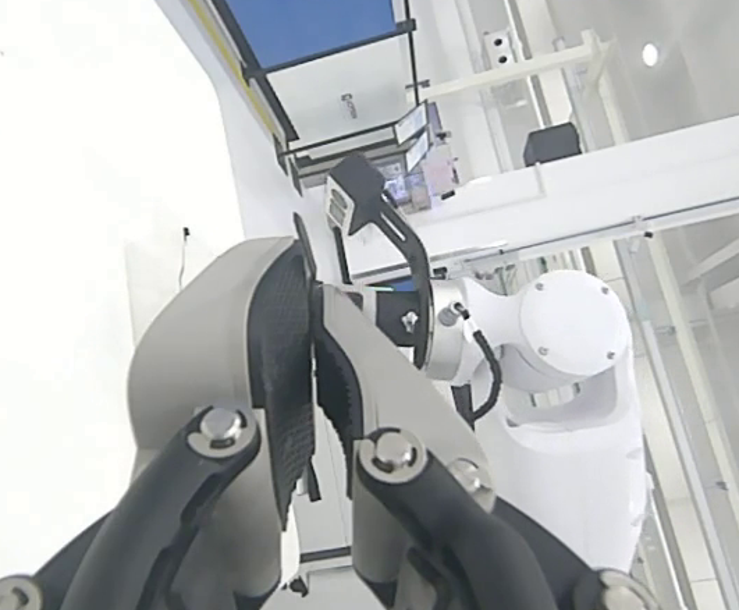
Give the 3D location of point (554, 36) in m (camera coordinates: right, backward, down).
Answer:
(1.373, -4.874, -2.004)

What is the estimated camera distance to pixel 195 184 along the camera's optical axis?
646 mm

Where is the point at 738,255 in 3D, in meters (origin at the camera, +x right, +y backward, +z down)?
(2.227, -4.123, -0.308)

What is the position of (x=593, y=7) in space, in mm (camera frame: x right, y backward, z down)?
(1557, -4577, -2082)

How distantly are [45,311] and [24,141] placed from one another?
0.100m

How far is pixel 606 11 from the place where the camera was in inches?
176.51

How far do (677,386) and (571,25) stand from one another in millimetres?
2666

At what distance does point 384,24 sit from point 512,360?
130.35 inches

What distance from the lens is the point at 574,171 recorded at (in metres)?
3.213

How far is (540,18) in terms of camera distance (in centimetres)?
484.9

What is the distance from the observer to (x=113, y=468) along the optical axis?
369mm

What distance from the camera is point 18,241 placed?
0.319 m

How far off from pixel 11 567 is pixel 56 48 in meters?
0.322

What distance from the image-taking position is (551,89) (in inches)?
183.67

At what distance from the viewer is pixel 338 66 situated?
3.710m

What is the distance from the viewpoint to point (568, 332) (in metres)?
0.401

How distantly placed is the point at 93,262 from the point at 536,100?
15.092 ft
